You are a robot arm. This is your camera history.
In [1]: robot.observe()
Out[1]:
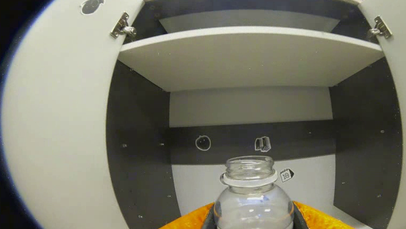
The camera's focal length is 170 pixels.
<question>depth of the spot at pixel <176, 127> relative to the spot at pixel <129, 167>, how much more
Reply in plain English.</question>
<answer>I'd say 188 millimetres.</answer>
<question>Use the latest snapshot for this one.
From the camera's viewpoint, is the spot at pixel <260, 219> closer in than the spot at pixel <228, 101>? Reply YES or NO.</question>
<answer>YES</answer>
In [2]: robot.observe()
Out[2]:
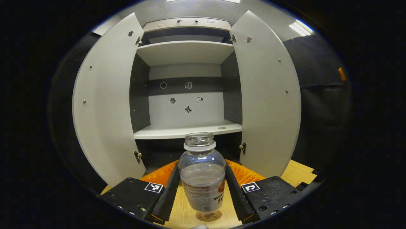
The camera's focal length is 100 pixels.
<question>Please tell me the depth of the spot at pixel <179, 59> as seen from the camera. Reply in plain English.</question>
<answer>477 millimetres or so.</answer>
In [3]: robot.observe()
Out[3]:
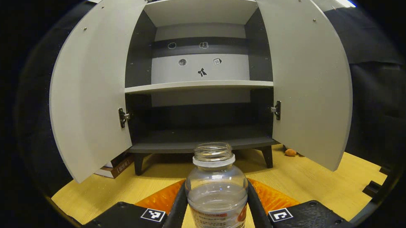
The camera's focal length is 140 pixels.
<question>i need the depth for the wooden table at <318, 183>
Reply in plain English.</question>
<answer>The camera is 223 millimetres from the wooden table at <318, 183>.</answer>
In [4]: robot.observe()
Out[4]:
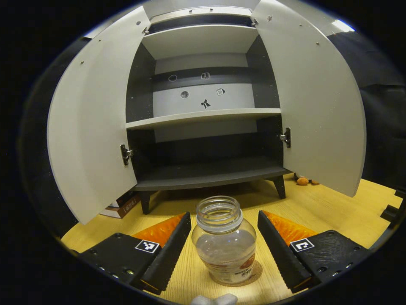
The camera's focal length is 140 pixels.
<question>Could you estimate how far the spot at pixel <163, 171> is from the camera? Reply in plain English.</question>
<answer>About 458 millimetres.</answer>
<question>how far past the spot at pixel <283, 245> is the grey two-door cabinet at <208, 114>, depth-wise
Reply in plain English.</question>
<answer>Around 246 millimetres deeper.</answer>
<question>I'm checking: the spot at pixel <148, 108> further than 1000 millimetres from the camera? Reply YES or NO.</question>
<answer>NO</answer>
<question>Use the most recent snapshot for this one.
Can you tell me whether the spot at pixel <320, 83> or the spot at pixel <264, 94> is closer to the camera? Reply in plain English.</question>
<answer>The spot at pixel <320, 83> is nearer the lens.</answer>
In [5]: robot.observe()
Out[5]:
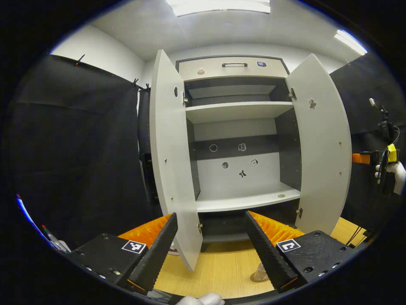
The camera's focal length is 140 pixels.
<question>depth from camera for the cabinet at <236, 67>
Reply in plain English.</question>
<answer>Estimated at 455 millimetres.</answer>
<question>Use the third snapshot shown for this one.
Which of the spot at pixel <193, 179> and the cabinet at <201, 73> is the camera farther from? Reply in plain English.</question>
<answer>The cabinet at <201, 73> is farther.</answer>
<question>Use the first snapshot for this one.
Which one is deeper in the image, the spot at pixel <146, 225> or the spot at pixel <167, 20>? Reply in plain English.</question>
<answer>The spot at pixel <167, 20>, I'd say.</answer>
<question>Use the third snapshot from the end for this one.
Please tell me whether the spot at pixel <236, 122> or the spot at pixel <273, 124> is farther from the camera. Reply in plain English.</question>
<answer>The spot at pixel <236, 122>.</answer>
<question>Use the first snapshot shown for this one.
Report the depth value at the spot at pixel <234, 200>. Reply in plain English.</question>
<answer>Estimated at 96 millimetres.</answer>
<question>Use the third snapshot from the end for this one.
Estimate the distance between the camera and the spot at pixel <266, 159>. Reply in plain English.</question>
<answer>I'd say 376 millimetres.</answer>
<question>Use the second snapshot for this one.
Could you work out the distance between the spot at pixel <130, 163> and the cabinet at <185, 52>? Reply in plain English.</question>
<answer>590 millimetres or so.</answer>
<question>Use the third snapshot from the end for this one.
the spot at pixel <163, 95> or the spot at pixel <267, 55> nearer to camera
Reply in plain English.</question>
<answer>Going with the spot at pixel <267, 55>.</answer>
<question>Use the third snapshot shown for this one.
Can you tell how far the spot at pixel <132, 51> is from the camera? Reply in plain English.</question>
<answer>Depth: 361 millimetres.</answer>
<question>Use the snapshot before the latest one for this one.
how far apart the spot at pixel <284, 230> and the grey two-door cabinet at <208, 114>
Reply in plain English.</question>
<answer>The distance is about 295 millimetres.</answer>
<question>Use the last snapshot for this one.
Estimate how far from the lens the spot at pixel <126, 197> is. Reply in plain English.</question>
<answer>The depth is 853 millimetres.</answer>
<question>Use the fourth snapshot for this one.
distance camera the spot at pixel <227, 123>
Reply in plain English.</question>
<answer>Depth: 543 millimetres.</answer>
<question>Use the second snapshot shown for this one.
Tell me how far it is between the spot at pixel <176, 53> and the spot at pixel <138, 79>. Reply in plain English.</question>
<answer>I get 237 millimetres.</answer>
